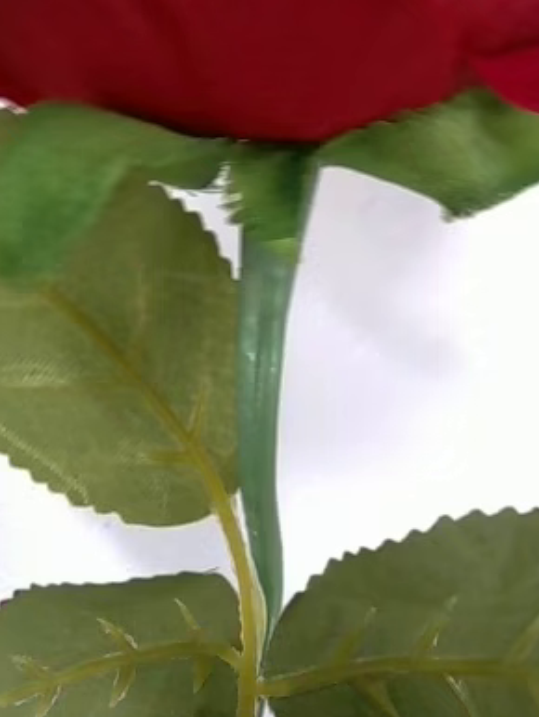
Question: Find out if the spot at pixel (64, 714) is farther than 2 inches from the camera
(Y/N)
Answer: Y.

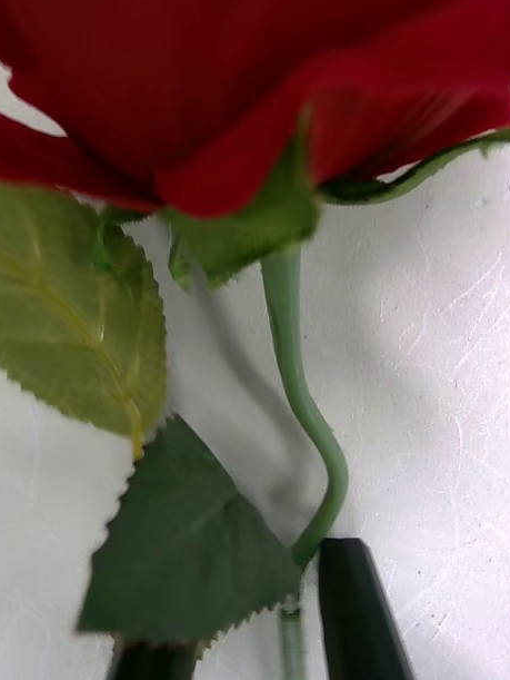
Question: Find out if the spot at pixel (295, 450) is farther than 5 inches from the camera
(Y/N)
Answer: N.

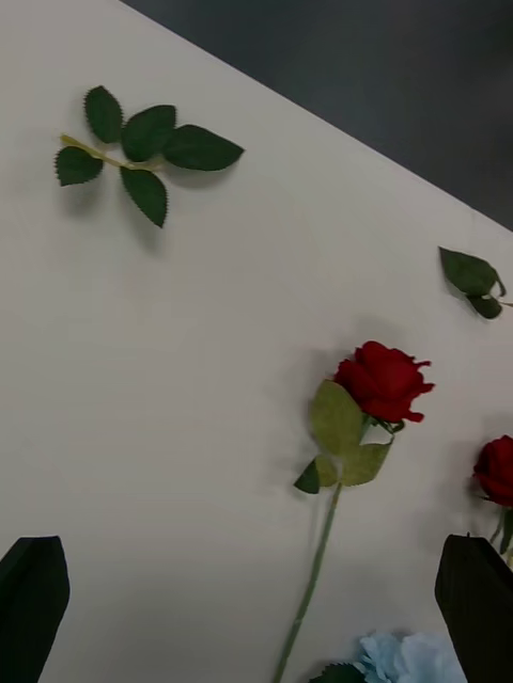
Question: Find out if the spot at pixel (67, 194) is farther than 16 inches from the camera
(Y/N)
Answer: N.

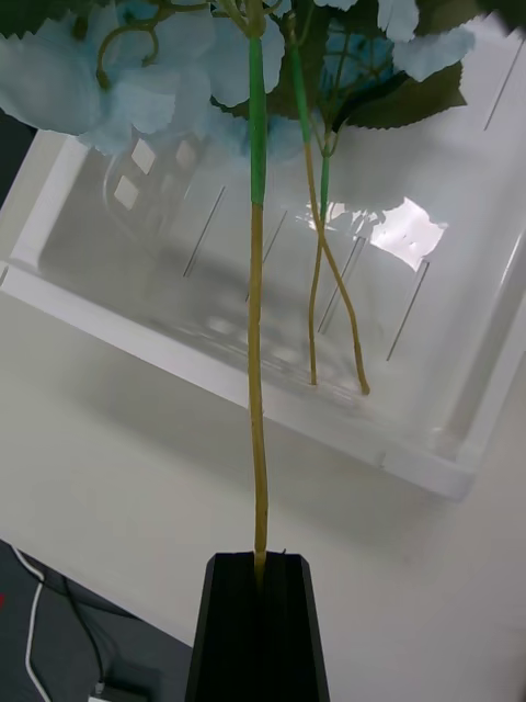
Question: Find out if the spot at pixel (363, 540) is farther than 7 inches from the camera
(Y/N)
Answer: Y.

